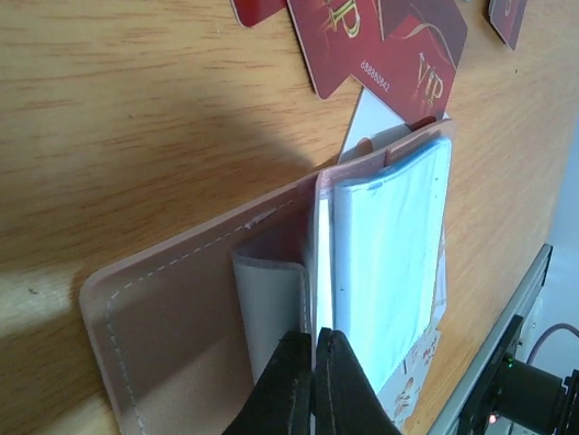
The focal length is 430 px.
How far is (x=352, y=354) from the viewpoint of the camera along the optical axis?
0.08 m

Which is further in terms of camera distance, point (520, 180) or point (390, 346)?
point (520, 180)

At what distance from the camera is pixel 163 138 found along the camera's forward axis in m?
0.08

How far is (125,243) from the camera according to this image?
0.271ft

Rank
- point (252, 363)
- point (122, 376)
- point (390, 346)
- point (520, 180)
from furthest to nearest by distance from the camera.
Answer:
point (520, 180), point (390, 346), point (252, 363), point (122, 376)

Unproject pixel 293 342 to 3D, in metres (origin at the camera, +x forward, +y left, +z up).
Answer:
(0.086, -0.001, -0.025)

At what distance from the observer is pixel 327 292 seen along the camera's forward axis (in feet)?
0.46

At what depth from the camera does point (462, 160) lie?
224 mm

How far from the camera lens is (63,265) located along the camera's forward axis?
74mm

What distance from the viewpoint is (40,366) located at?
0.08 m

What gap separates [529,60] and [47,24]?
0.31 metres

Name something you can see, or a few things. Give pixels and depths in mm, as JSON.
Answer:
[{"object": "card holder", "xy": [181, 304], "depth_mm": 96}, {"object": "table", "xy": [94, 74], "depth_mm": 70}]

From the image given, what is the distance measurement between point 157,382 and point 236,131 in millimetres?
58

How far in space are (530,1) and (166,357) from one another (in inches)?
11.17

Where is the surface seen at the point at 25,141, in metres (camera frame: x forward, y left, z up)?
(0.065, 0.039, 0.011)

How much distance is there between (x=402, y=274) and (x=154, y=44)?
0.13 m

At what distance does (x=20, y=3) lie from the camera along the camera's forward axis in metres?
0.06

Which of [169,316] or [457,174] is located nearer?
[169,316]
